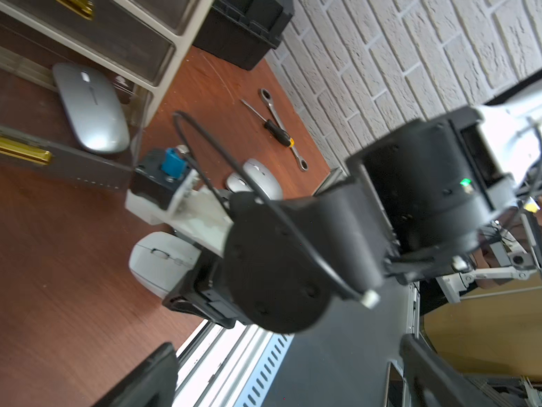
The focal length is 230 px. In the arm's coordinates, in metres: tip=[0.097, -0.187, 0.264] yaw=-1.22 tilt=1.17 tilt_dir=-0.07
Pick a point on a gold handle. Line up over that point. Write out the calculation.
Gold handle: at (34, 157)
Going straight down, the gripper lands at: (130, 355)
Gap right in the picture ~ -0.135 m
Gap up in the picture ~ 0.146 m
Picture right, in the arm's axes = (cos(yaw), sin(yaw)) = (cos(-1.22), sin(-1.22)) = (0.344, -0.939)
Picture up, in the arm's axes = (-sin(yaw), cos(yaw)) = (0.939, 0.344)
Move = gap right * picture right + gap up * picture up = -0.135 * (0.344, -0.939) + 0.146 * (0.939, 0.344) = (0.091, 0.177) m
New position = tip + move = (0.097, -0.187) + (0.091, 0.177) = (0.188, -0.010) m
Length of the move = sqrt(0.091**2 + 0.177**2) = 0.199 m
Lined up before moving (within 0.02 m)? 0.199 >= 0.02, so no
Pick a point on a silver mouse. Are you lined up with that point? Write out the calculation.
Silver mouse: at (90, 100)
Going straight down, the gripper lands at: (130, 355)
Gap right in the picture ~ -0.125 m
Gap up in the picture ~ 0.241 m
Picture right, in the arm's axes = (cos(yaw), sin(yaw)) = (cos(-1.22), sin(-1.22)) = (0.344, -0.939)
Picture up, in the arm's axes = (-sin(yaw), cos(yaw)) = (0.939, 0.344)
Move = gap right * picture right + gap up * picture up = -0.125 * (0.344, -0.939) + 0.241 * (0.939, 0.344) = (0.183, 0.200) m
New position = tip + move = (0.097, -0.187) + (0.183, 0.200) = (0.280, 0.013) m
Length of the move = sqrt(0.183**2 + 0.200**2) = 0.271 m
Lined up (within 0.02 m)? 0.271 >= 0.02, so no
